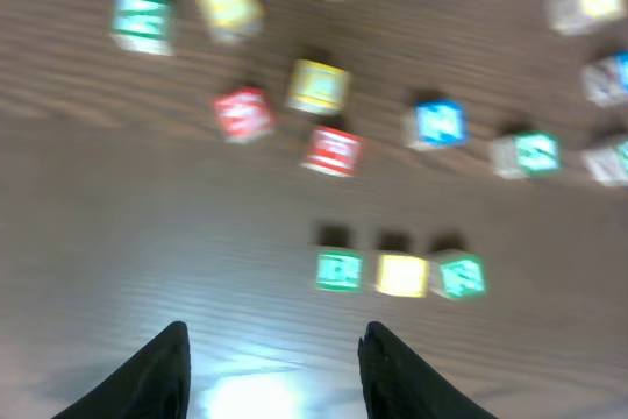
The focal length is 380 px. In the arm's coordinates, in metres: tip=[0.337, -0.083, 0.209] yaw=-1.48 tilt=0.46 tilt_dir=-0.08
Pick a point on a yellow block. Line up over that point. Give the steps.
Yellow block: at (402, 269)
Going straight down, the gripper lands at: (249, 250)
Error right in the image ~ 0.115 m
Error up in the image ~ -0.012 m
Image right, in the arm's axes = (cos(yaw), sin(yaw)) = (cos(-1.48), sin(-1.48)) = (0.091, -0.996)
Image up, in the arm's axes = (-sin(yaw), cos(yaw)) = (0.996, 0.091)
Move = error right * image right + error up * image up = 0.115 * (0.091, -0.996) + (-0.012) * (0.996, 0.091) = (-0.001, -0.116) m
Goal = tip + move = (0.337, -0.083) + (-0.001, -0.116) = (0.336, -0.199) m
Distance to move = sqrt((-0.001)**2 + (-0.116)**2) = 0.116 m
Lined up already (within 0.02 m)? 0.116 >= 0.02, so no
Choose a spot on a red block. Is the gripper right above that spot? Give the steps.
Red block: at (333, 157)
Going straight down, the gripper lands at: (249, 250)
Error right in the image ~ 0.060 m
Error up in the image ~ 0.073 m
Image right, in the arm's axes = (cos(yaw), sin(yaw)) = (cos(-1.48), sin(-1.48)) = (0.091, -0.996)
Image up, in the arm's axes = (-sin(yaw), cos(yaw)) = (0.996, 0.091)
Move = error right * image right + error up * image up = 0.060 * (0.091, -0.996) + 0.073 * (0.996, 0.091) = (0.078, -0.053) m
Goal = tip + move = (0.337, -0.083) + (0.078, -0.053) = (0.415, -0.136) m
Distance to move = sqrt(0.078**2 + (-0.053)**2) = 0.094 m
Lined up (within 0.02 m)? 0.094 >= 0.02, so no
